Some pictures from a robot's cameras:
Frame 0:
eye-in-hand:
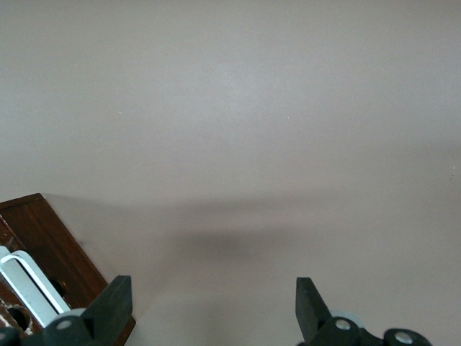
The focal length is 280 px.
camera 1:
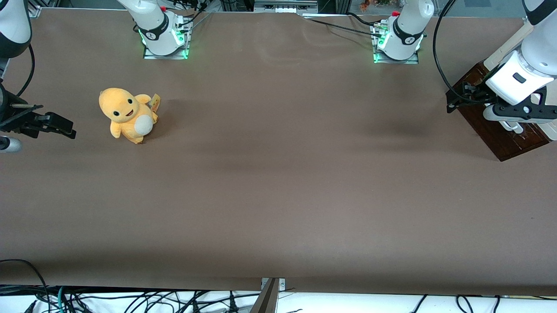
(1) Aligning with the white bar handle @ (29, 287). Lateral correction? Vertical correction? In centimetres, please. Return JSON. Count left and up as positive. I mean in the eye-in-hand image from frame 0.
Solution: {"left_cm": 30.4, "up_cm": -16.4}
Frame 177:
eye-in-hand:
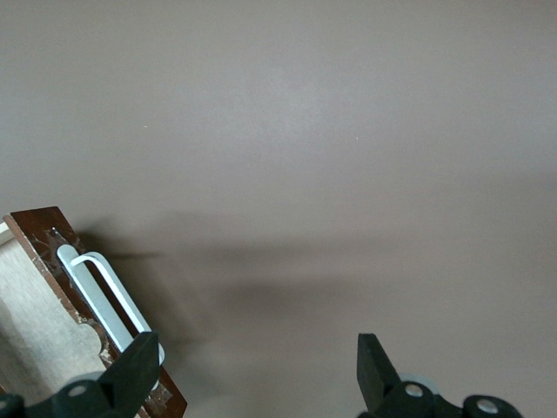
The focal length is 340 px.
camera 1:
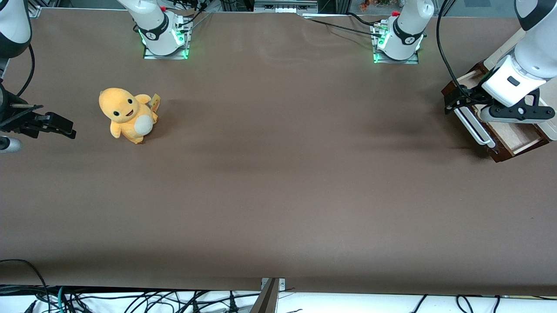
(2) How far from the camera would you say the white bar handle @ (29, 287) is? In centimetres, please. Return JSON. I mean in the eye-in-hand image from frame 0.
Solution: {"estimate_cm": 43.4}
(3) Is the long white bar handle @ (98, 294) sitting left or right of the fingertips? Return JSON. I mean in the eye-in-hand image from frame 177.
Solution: {"estimate": "left"}
